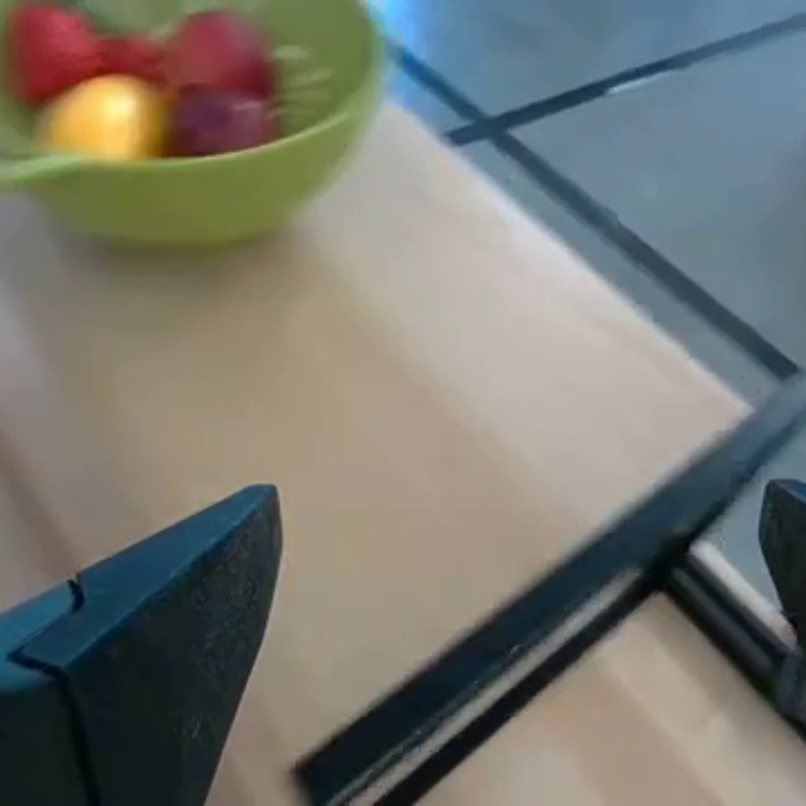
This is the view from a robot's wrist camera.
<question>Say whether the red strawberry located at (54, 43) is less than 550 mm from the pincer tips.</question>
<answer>Yes.</answer>
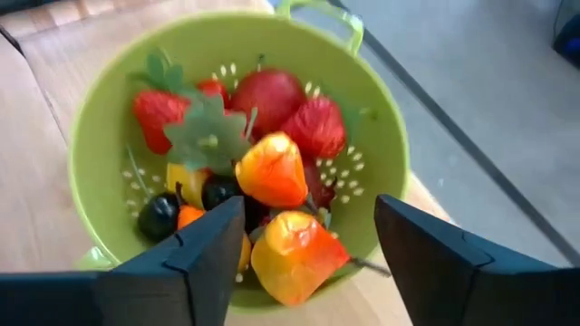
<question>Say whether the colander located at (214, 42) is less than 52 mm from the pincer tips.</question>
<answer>No.</answer>
